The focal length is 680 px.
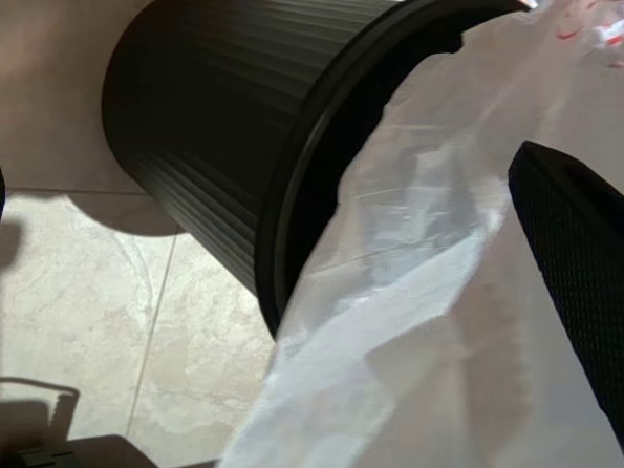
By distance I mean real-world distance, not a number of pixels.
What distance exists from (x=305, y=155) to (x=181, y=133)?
0.136 metres

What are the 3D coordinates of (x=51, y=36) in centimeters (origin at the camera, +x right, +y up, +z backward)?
(-20.2, 15.4, -50.1)

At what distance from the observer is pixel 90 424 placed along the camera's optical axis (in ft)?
2.208

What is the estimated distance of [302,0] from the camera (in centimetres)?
43.6

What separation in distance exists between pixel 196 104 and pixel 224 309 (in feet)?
1.117

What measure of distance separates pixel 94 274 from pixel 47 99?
0.169 m

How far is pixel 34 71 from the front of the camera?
0.501 meters

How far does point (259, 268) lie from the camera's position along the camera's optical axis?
14.58 inches

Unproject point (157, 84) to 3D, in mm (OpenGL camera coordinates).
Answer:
(-112, 109, -480)

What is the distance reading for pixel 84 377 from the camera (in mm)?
643

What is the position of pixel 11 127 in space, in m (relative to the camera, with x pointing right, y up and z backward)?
(-0.237, 0.084, -0.504)

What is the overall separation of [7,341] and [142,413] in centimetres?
19.3

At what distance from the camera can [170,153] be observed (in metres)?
0.459

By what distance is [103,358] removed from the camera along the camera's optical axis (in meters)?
0.649

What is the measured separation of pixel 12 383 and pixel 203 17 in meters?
0.369

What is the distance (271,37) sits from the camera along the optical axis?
16.06 inches

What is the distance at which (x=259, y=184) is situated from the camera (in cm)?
36.5

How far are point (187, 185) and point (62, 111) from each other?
16.2cm
